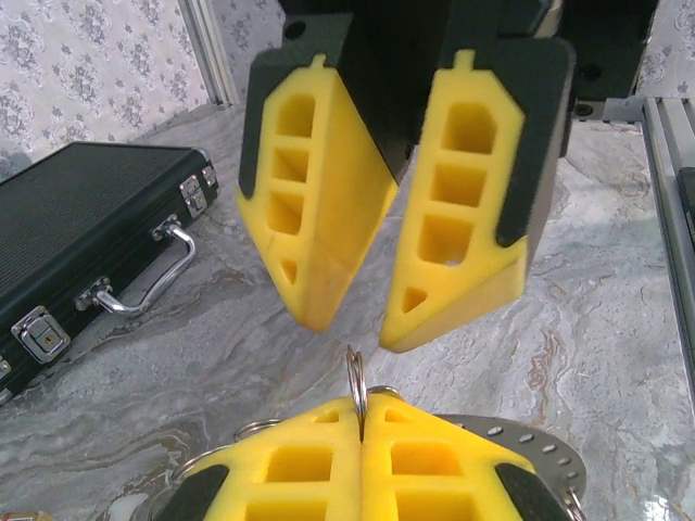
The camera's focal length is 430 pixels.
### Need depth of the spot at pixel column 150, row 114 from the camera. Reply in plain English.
The camera is separated from the spot at pixel column 150, row 114 by 72.3 cm.

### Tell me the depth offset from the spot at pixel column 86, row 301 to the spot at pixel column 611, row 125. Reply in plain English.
The depth of the spot at pixel column 611, row 125 exceeds that of the spot at pixel column 86, row 301 by 19.2 cm.

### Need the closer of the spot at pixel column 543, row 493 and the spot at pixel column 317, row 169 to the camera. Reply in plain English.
Of the spot at pixel column 543, row 493 and the spot at pixel column 317, row 169, the shallower in depth is the spot at pixel column 543, row 493.

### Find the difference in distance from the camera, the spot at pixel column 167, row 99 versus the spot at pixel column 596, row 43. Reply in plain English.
Behind the spot at pixel column 596, row 43, at a greater camera distance, sits the spot at pixel column 167, row 99, by 64.8 cm.

